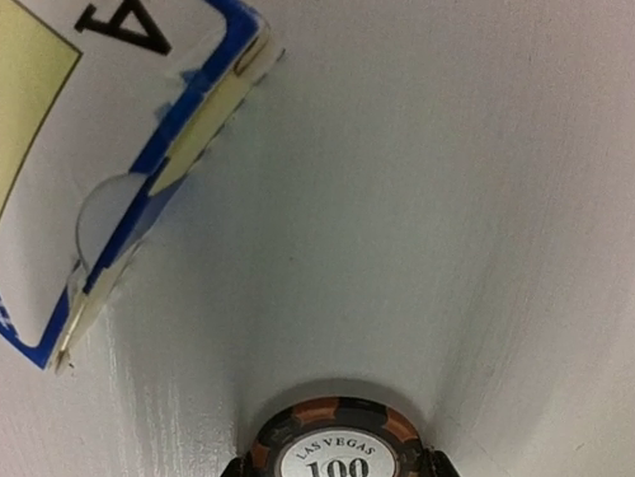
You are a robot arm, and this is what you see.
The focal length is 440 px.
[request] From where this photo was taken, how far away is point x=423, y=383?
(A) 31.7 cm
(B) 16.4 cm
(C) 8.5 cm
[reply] (C) 8.5 cm
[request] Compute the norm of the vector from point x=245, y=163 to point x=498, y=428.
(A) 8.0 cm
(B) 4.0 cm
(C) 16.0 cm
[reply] (A) 8.0 cm
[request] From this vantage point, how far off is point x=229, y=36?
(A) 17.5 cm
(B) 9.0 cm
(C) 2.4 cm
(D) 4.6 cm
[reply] (D) 4.6 cm
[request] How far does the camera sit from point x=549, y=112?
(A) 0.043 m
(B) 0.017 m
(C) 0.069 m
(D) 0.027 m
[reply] (C) 0.069 m
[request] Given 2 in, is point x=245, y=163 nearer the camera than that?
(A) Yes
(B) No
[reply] (B) No
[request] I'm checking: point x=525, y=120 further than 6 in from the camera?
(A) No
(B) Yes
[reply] (A) No
